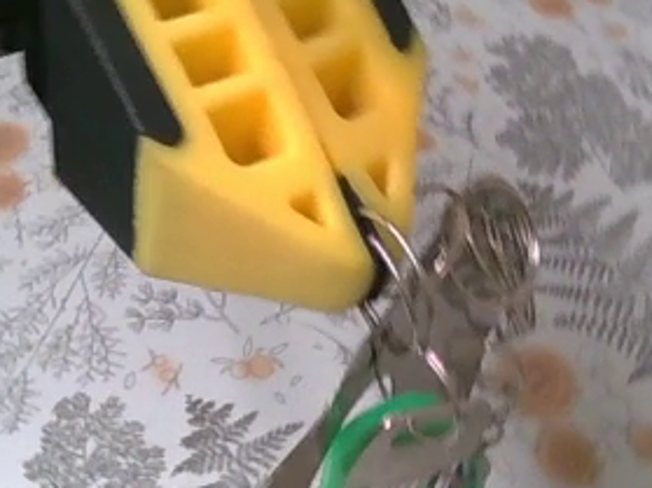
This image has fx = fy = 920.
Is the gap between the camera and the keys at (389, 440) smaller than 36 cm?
Yes.

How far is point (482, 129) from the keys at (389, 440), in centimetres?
~43.5 cm.

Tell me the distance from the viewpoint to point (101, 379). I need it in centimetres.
~42.4 cm.

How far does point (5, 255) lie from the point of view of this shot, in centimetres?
~47.2 cm.

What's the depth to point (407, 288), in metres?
~0.143 m.

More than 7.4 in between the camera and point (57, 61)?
No.

